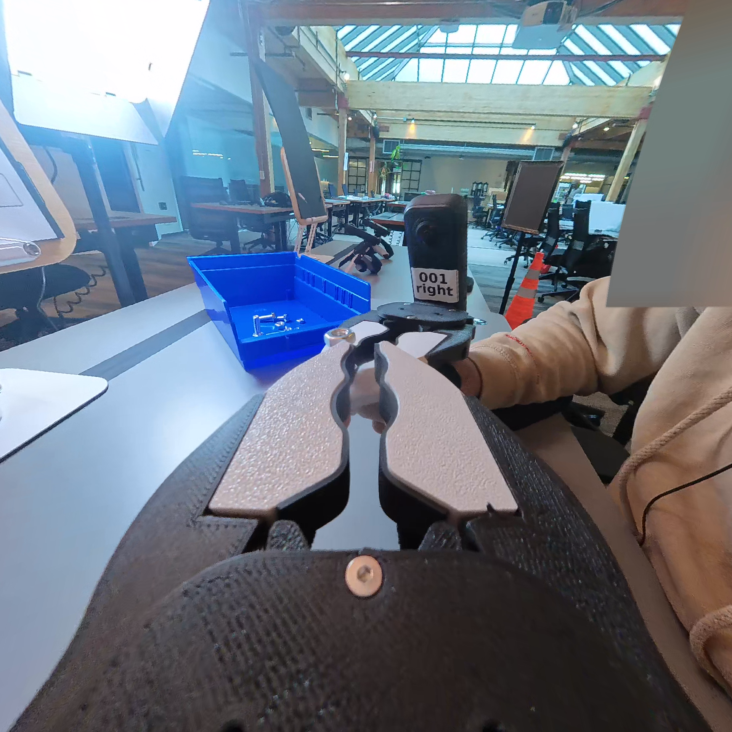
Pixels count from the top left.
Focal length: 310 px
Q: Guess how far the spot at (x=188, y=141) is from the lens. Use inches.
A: 195 in.
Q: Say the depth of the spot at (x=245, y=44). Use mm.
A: 4521 mm.
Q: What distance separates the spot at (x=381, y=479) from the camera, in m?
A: 0.07 m.
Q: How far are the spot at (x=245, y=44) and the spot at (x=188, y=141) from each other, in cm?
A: 161 cm.
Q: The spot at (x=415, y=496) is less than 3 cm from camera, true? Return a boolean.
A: False
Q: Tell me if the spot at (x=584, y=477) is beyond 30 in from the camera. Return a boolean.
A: False
